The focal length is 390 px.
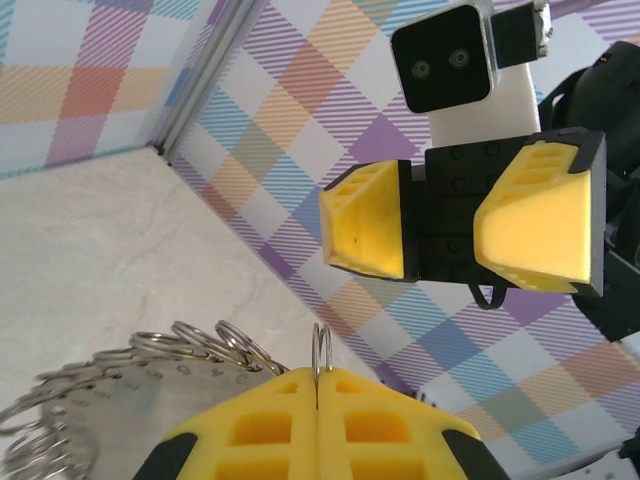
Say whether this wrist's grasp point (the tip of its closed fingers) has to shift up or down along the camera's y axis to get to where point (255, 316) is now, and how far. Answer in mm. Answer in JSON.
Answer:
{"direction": "down", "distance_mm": 91}

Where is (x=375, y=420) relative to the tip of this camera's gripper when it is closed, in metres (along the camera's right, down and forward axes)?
(0.010, -0.003, -0.022)

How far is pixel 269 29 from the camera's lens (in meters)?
0.667

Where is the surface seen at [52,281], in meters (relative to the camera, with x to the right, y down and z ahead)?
(-0.327, 0.050, 0.486)

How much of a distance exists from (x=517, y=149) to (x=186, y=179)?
77.7 centimetres

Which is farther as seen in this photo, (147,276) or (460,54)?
(147,276)

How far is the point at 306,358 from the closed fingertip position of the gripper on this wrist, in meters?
0.601

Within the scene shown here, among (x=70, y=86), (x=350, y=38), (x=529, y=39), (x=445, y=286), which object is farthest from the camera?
(x=445, y=286)

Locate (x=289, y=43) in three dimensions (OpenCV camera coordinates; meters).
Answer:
(-0.042, -0.336, 0.664)

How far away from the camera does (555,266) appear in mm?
113

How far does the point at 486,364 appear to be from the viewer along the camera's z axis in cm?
73.5

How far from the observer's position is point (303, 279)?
0.828 m

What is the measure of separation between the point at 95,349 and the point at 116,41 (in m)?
0.408

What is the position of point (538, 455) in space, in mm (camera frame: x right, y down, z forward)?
(440, 420, 761)

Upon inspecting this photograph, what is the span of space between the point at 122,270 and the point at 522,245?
55.9cm

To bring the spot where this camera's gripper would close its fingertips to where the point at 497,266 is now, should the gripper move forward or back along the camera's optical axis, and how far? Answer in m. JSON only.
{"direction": "forward", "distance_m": 0.020}

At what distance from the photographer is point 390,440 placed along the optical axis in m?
0.071

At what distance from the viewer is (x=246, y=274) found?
2.329ft

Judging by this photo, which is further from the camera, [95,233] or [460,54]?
[95,233]

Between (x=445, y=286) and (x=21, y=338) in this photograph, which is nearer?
(x=21, y=338)

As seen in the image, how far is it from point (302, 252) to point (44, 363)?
48.1 centimetres

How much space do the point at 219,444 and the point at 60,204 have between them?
619mm

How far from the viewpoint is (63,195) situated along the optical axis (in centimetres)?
57.5

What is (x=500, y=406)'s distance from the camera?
75.4 centimetres

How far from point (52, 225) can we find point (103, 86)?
216 millimetres

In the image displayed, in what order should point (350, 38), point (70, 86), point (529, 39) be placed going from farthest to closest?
point (350, 38) → point (70, 86) → point (529, 39)

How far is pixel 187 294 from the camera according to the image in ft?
1.972
